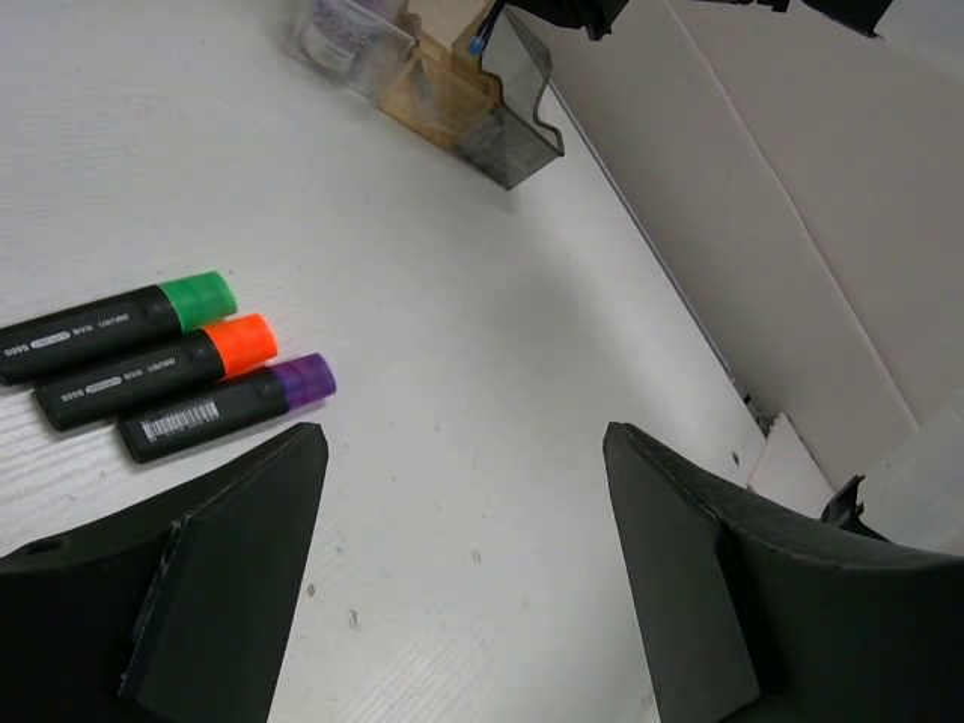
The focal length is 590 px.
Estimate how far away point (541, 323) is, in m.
0.503
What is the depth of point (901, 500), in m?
0.423
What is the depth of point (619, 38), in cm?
70.6
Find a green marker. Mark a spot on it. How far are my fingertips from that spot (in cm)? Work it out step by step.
Where the fingertips would meet: pixel (463, 434), depth: about 14.9 cm
Green marker: pixel (54, 342), depth: about 24.5 cm
Forward = object depth - fingertip depth = 24.5 - 14.9 = 9.6 cm
Right of the fingertips: about -17.5 cm
Down from the fingertips: about -2.8 cm
Straight-line distance = sqrt(forward^2 + right^2 + down^2) = sqrt(9.6^2 + (-17.5)^2 + (-2.8)^2) = 20.2 cm
